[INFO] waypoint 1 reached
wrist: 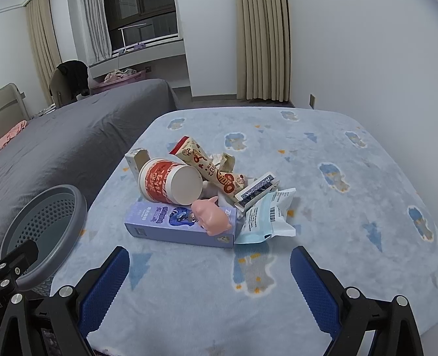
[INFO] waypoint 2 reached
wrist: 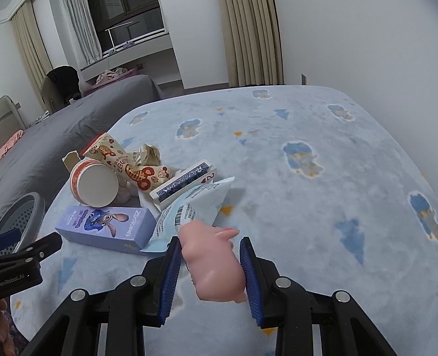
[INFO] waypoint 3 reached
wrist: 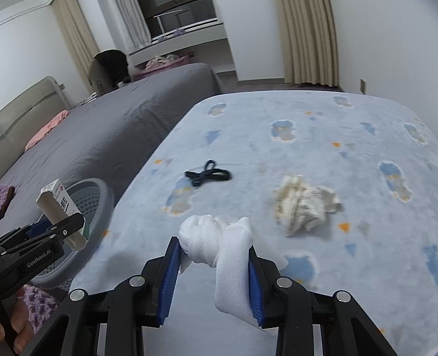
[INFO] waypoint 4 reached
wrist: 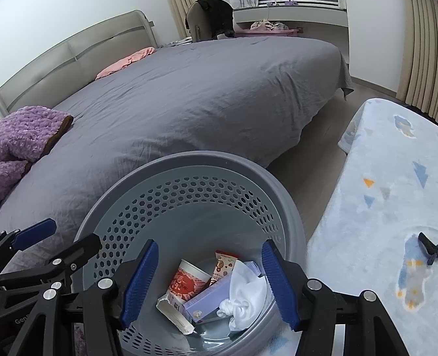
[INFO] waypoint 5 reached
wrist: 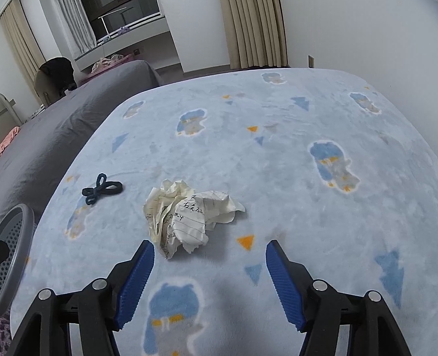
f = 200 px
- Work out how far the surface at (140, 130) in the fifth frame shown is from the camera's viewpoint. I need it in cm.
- 36.0 centimetres
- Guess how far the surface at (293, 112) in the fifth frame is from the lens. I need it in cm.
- 30.2 centimetres
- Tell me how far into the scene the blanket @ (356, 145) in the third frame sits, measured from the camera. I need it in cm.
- 30.3 centimetres
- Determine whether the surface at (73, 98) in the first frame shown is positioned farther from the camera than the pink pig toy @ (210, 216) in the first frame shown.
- Yes
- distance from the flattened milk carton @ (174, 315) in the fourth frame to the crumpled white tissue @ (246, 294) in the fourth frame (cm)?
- 13.1 centimetres
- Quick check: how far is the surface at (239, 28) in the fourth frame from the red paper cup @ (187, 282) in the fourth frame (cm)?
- 277.9 centimetres
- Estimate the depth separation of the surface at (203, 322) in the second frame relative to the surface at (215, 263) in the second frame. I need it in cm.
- 4.9 centimetres
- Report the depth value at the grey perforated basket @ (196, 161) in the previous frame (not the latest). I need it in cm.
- 27.1 centimetres
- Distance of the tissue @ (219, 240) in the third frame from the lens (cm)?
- 10.4 centimetres
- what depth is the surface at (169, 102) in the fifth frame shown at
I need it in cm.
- 42.4 centimetres
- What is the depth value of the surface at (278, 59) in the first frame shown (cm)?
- 165.7 centimetres
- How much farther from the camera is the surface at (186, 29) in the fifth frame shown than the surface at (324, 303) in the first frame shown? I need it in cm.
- 149.8 centimetres
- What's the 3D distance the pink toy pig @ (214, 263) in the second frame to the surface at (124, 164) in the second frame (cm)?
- 17.4 centimetres
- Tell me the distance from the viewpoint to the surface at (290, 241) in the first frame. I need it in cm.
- 25.0 centimetres
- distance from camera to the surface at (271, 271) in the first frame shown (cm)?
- 21.9 centimetres
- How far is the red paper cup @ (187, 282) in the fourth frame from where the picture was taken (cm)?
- 34.0 centimetres
